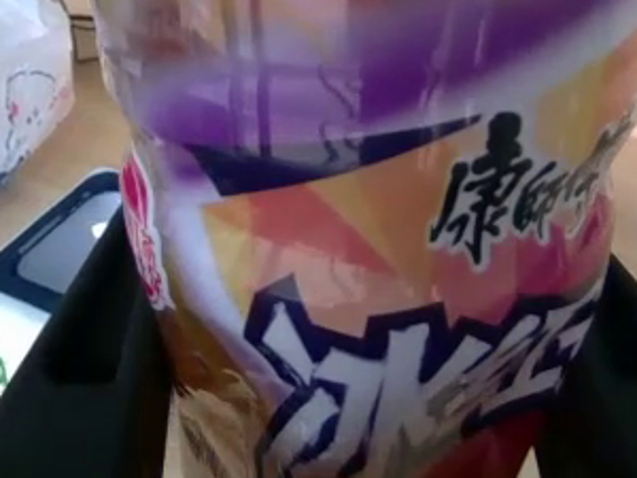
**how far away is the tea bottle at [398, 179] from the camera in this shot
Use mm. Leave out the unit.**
62

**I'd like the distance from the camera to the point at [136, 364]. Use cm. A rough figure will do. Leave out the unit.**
8

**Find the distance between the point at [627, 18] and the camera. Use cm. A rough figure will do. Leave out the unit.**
6

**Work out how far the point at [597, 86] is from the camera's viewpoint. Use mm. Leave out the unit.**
64

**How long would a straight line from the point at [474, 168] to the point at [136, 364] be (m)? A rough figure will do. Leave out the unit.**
0.05

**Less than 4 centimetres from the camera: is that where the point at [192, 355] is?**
nope

